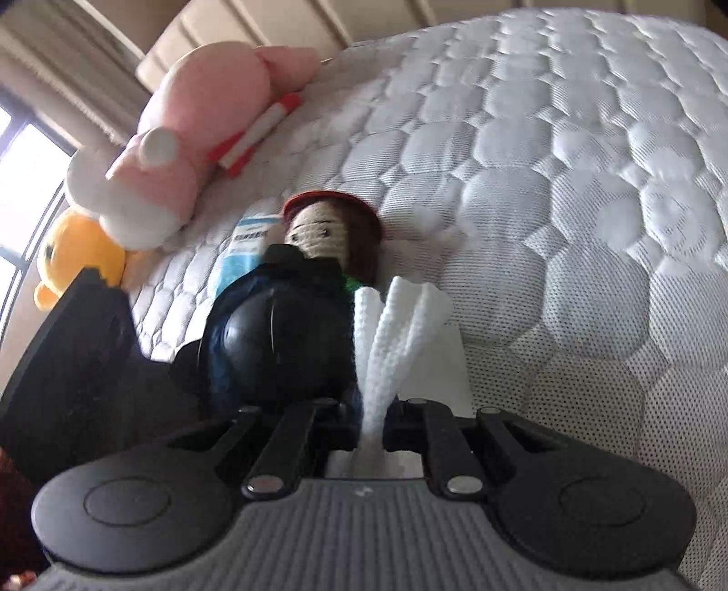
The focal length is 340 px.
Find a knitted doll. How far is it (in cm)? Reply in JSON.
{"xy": [335, 224], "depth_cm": 21.9}
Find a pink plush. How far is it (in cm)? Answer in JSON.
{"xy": [221, 87], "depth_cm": 39.3}
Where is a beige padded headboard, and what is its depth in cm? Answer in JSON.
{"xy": [330, 25], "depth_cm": 50.6}
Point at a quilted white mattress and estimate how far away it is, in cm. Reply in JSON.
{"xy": [542, 162], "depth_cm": 22.1}
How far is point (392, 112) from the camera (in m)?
0.341
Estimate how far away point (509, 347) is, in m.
0.183
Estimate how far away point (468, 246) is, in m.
0.225
